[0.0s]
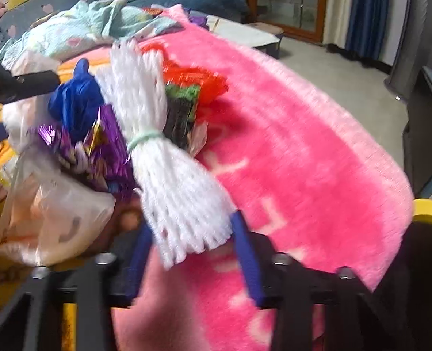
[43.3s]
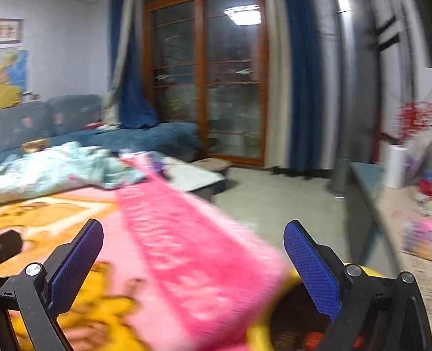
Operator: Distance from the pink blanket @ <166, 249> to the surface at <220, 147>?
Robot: Roughly 2520 mm.
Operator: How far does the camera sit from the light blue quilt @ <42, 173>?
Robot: Roughly 530 mm.
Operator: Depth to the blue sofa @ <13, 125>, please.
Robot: Roughly 1695 mm.
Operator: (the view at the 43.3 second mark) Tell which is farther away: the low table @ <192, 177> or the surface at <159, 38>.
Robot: The surface at <159, 38>.
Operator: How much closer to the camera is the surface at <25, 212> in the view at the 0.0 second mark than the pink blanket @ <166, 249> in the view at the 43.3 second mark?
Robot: 269 mm.
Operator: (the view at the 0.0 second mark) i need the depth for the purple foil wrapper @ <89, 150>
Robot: Roughly 115 mm.
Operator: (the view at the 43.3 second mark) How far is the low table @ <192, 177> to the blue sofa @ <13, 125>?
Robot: Roughly 2290 mm.
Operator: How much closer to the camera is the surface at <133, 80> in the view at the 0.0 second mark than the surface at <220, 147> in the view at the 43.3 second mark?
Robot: 2706 mm.
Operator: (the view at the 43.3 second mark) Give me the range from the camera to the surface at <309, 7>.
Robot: Roughly 1554 mm.
